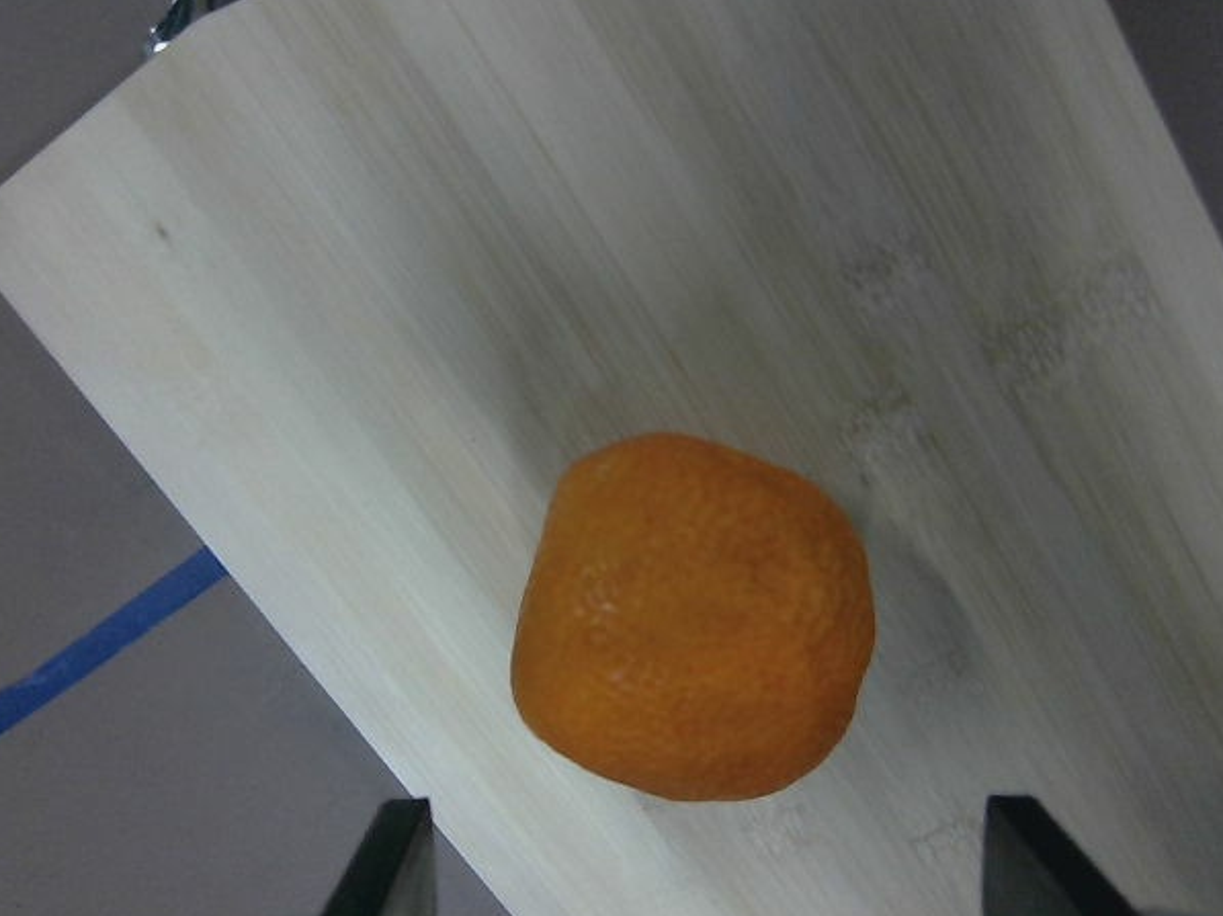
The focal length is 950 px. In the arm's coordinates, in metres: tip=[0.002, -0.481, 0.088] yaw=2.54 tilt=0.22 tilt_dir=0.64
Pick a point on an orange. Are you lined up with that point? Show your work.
Orange: pixel (693, 644)
Going straight down, the gripper lands at: (701, 767)
Error right in the picture ≈ -0.002 m
Error up in the picture ≈ 0.023 m
Picture right, in the arm's axes = (cos(yaw), sin(yaw)) = (cos(2.54), sin(2.54)) = (-0.824, 0.566)
Picture up, in the arm's axes = (-sin(yaw), cos(yaw)) = (-0.566, -0.824)
Move = error right × picture right + error up × picture up = -0.002 × (-0.824, 0.566) + 0.023 × (-0.566, -0.824) = (-0.011, -0.020) m
Goal = tip + move = (0.002, -0.481) + (-0.011, -0.020) = (-0.009, -0.501) m
Distance to move = √((-0.011)² + (-0.020)²) = 0.023 m
Lined up (within 0.02 m)? 0.023 ≥ 0.02, so no
